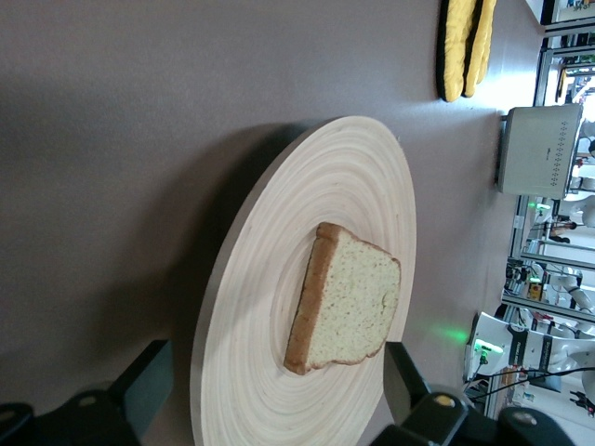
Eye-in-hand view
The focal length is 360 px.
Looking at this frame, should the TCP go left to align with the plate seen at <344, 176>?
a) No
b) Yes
a
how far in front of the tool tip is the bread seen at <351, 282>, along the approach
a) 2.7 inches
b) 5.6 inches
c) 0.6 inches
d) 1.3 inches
b
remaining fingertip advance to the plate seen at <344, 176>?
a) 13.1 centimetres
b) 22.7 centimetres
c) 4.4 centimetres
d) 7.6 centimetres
a
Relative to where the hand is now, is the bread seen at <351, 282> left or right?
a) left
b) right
b
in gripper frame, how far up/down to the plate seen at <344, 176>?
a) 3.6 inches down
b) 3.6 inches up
b
